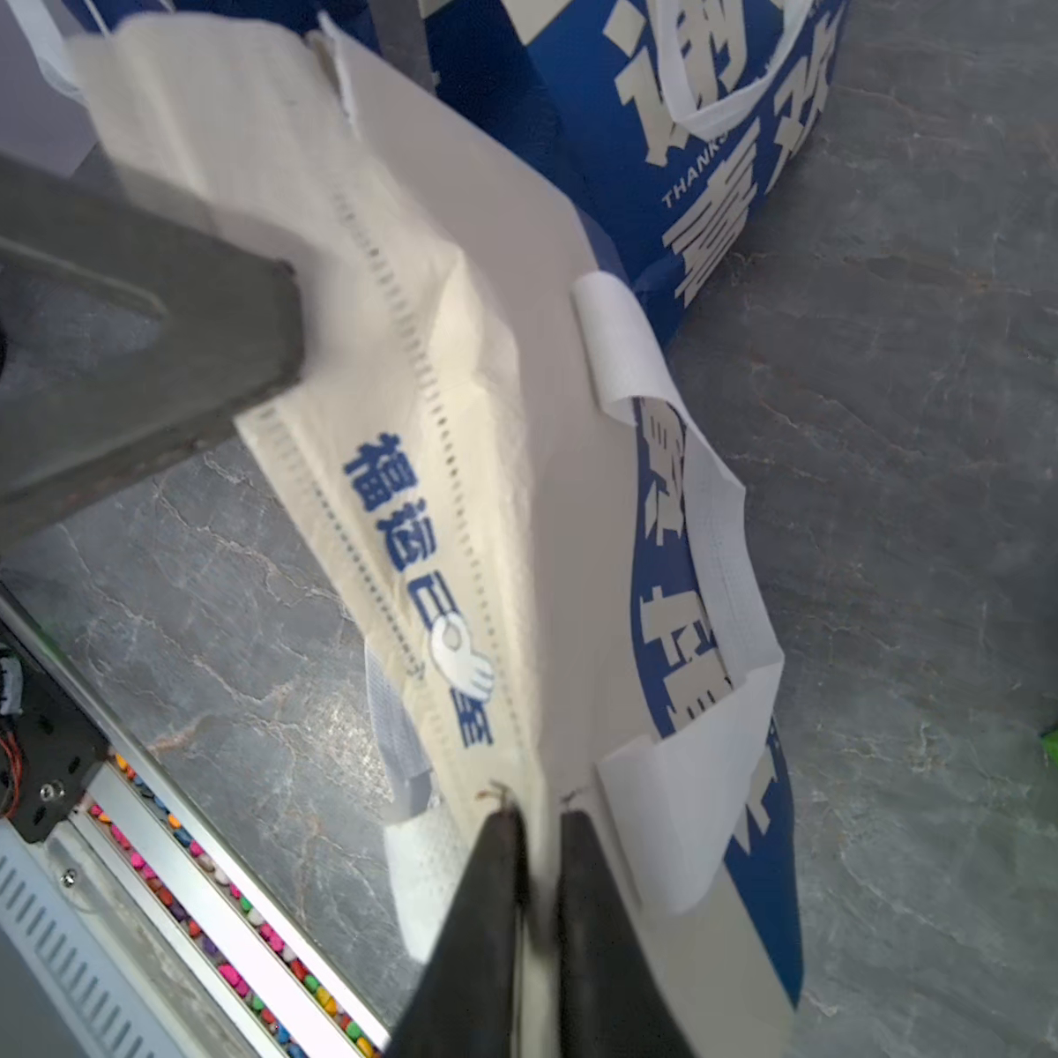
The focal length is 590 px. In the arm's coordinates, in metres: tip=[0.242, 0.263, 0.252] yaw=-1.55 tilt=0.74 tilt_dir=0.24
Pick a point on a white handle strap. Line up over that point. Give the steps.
White handle strap: at (717, 119)
Spot straight below the gripper: (618, 732)
Gap right in the image ≈ 0.053 m
Gap up in the image ≈ 0.226 m
Image right, in the arm's axes = (cos(yaw), sin(yaw)) = (cos(-1.55), sin(-1.55)) = (0.021, -1.000)
Image up, in the arm's axes = (-sin(yaw), cos(yaw)) = (1.000, 0.021)
Move = gap right * image right + gap up * image up = 0.053 * (0.021, -1.000) + 0.226 * (1.000, 0.021) = (0.227, -0.048) m
Target = tip + move = (0.242, 0.263) + (0.227, -0.048) = (0.469, 0.215) m
Length of the move = sqrt(0.227^2 + (-0.048)^2) = 0.232 m
Lined up before moving (within 0.02 m)? 0.232 >= 0.02, so no
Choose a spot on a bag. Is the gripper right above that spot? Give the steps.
Bag: at (500, 479)
Spot straight below the gripper: (618, 732)
Gap right in the image ≈ -0.001 m
Gap up in the image ≈ 0.051 m
Image right, in the arm's axes = (cos(yaw), sin(yaw)) = (cos(-1.55), sin(-1.55)) = (0.021, -1.000)
Image up, in the arm's axes = (-sin(yaw), cos(yaw)) = (1.000, 0.021)
Move = gap right * image right + gap up * image up = -0.001 * (0.021, -1.000) + 0.051 * (1.000, 0.021) = (0.051, 0.002) m
Target = tip + move = (0.242, 0.263) + (0.051, 0.002) = (0.293, 0.265) m
Length of the move = sqrt(0.051^2 + 0.002^2) = 0.051 m
Lined up (within 0.02 m)? 0.051 >= 0.02, so no
